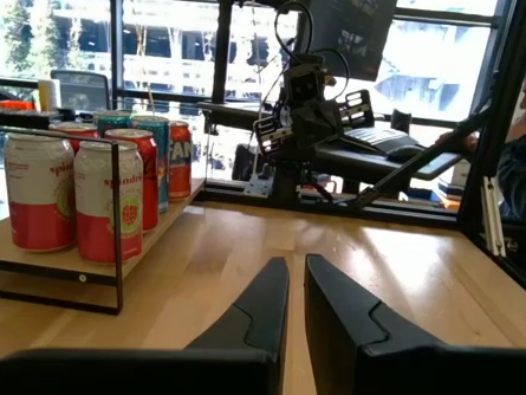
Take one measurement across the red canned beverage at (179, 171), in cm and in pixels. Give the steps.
Real span ~ 11.9 cm
Opposite edges: (179, 199), (181, 122)
Span in the image = sqrt((181 - 179)**2 + (199 - 122)**2) = 77 px
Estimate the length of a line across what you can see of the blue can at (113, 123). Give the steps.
Real span ~ 3.9 cm
Opposite edges: (95, 123), (129, 123)
Span in the image = 129 - 95 = 34 px
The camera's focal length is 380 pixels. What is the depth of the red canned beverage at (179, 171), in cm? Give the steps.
Distance = focal length * real span / span in the image = 380 * 11.9 / 77 = 58.7 cm
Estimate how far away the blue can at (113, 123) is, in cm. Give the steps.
Distance = focal length * real span / span in the image = 380 * 3.9 / 34 = 43.6 cm
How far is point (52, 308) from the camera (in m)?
0.40
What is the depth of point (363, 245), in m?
0.63
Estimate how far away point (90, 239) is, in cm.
38.0
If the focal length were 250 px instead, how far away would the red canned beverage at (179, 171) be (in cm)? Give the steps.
Distance = focal length * real span / span in the image = 250 * 11.9 / 77 = 38.6 cm
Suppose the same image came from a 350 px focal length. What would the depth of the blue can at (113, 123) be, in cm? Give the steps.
Distance = focal length * real span / span in the image = 350 * 3.9 / 34 = 40.1 cm
